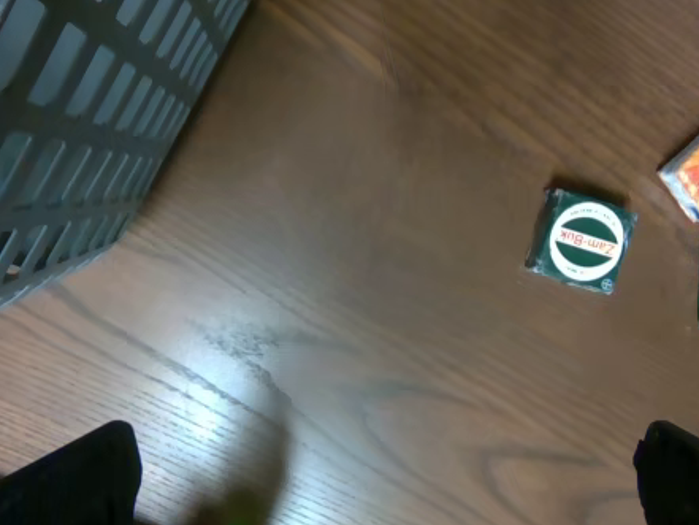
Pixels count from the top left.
How far is point (26, 444) from where the picture was taken? Measure in centimeters. Format: JSON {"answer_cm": 39.0}
Tell me how far into the scene point (639, 513) sits, measured from the camera. Measure in centimeters. Format: JSON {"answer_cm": 40.5}
Quick sanity check: point (241, 235) more than 80cm out from the camera? Format: JSON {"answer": false}
Compute the depth of point (83, 103) in camera coordinates. Measure in centimeters. Format: JSON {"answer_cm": 19.1}
depth of point (148, 149)
Measure in centimeters. Format: JSON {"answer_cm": 30.2}
I need to know if point (590, 80) is closer than 90cm to the camera. Format: JSON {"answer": true}
In this image, is point (477, 199) over 30cm away from the camera? Format: JSON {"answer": true}
For the log: distance between point (148, 149) and point (590, 80)? Measure in centimeters. Format: JSON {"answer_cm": 30.9}
